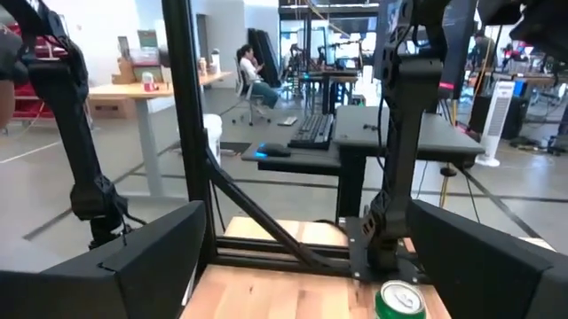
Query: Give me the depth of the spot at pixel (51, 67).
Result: The depth is 50.1 centimetres.
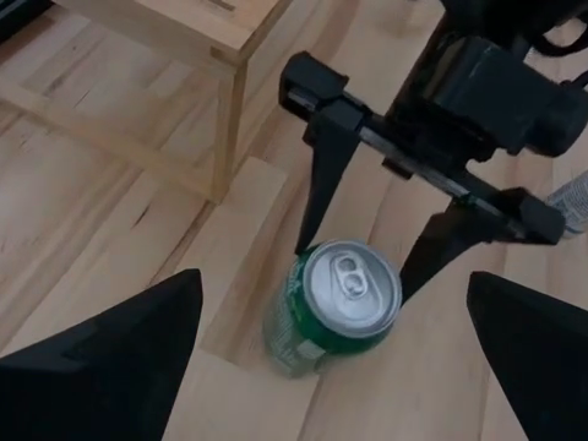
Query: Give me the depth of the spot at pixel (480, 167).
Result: The depth is 43.9 centimetres.
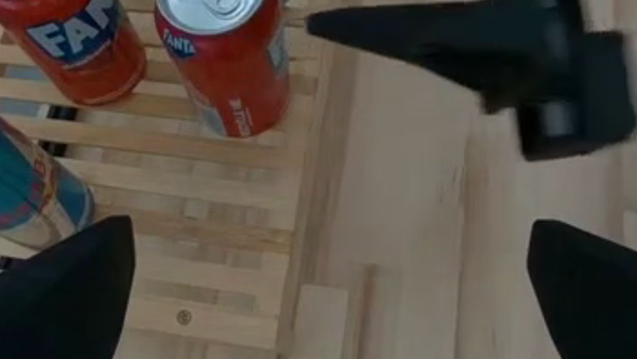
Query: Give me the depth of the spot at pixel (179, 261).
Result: The depth is 36.1 centimetres.
